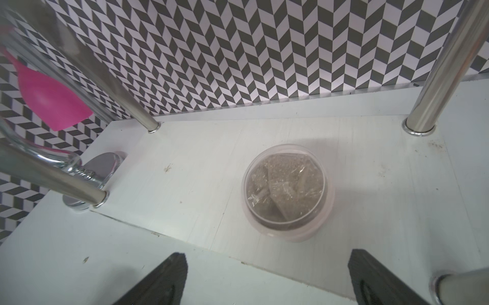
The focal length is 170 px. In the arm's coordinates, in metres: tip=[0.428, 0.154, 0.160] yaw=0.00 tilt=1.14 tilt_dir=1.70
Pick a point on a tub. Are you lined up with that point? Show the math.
Tub: at (287, 192)
Spot straight below the gripper: (294, 281)
Gap right in the image: about 0.014 m (as if seen from straight overhead; perspective puts the point's pixel left of the landing spot)
Gap up in the image: about 0.047 m
Image right, in the arm's axes = (cos(yaw), sin(yaw)) = (cos(0.00), sin(0.00)) = (1.000, 0.000)
Image up, in the arm's axes = (-sin(yaw), cos(yaw)) = (0.000, 1.000)
Move = gap right * image right + gap up * image up = 0.014 * (1.000, 0.000) + 0.047 * (0.000, 1.000) = (0.014, 0.047) m
Target = tip + move = (0.428, 0.154) + (0.014, 0.047) = (0.442, 0.201) m
Distance to move = sqrt(0.014^2 + 0.047^2) = 0.049 m
Lined up (within 0.02 m)? 0.049 >= 0.02, so no
